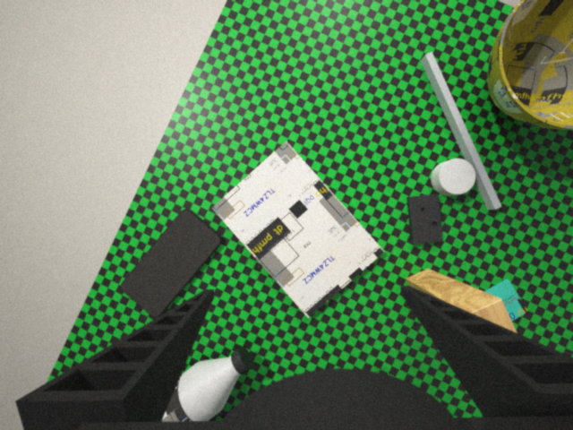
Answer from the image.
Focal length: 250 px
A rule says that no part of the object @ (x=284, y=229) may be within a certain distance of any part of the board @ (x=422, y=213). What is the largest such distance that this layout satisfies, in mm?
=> 42
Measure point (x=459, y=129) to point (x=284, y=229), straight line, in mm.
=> 273
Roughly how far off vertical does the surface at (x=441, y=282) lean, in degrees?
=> 0
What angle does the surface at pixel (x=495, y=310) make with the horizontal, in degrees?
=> 0
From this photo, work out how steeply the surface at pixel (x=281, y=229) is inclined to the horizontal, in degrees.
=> 0
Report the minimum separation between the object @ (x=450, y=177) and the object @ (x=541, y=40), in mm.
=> 66
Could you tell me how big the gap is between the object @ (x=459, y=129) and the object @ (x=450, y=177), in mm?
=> 8
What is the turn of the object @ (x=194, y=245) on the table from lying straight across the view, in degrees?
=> 50
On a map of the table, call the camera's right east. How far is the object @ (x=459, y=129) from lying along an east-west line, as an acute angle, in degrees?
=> 66
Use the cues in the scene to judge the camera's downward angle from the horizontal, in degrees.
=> 88
